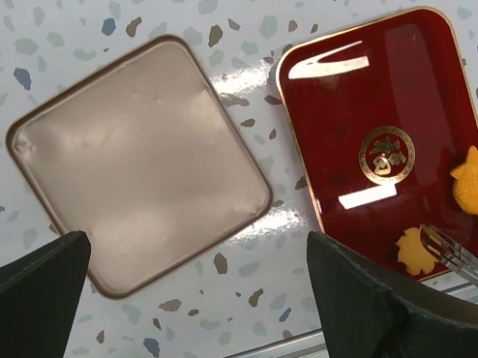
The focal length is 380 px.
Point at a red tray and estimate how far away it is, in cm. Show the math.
Position in the image: (373, 88)
Edges: (356, 26), (410, 226)
Size in pixels = sqrt((410 - 356)^2 + (226 - 26)^2) = 207 px
Physical size ≈ 19.3 cm
Depth = focal length * physical size / size in pixels = 380 * 19.3 / 207 = 35.4 cm
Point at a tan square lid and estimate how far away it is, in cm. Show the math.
Position in the image: (134, 159)
Edges: (86, 78), (193, 258)
Size in pixels = sqrt((193 - 86)^2 + (258 - 78)^2) = 209 px
Physical size ≈ 18.9 cm
Depth = focal length * physical size / size in pixels = 380 * 18.9 / 209 = 34.4 cm
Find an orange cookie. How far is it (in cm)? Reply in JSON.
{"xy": [476, 187], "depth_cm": 33.8}
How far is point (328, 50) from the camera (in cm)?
34.3
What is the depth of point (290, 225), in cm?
35.5
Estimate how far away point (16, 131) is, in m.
0.334
